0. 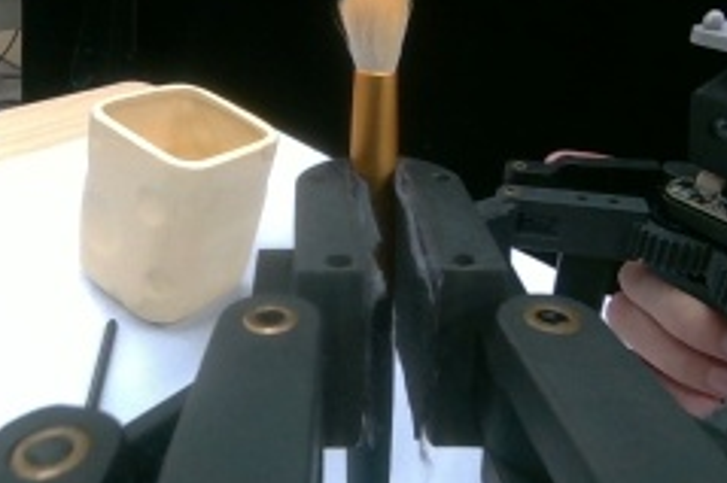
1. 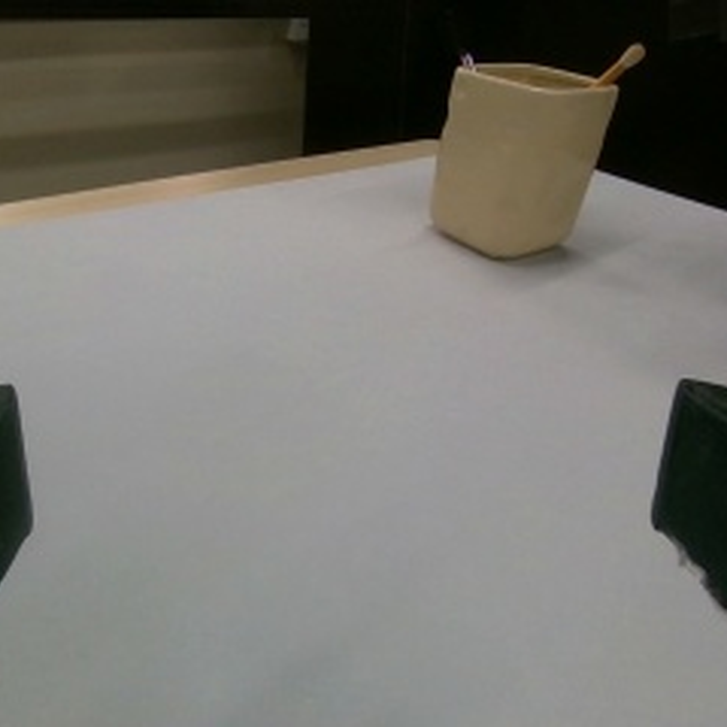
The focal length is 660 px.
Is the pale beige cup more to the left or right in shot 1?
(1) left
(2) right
(2)
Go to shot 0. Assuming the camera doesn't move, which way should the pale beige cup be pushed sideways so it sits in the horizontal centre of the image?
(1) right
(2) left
(1)
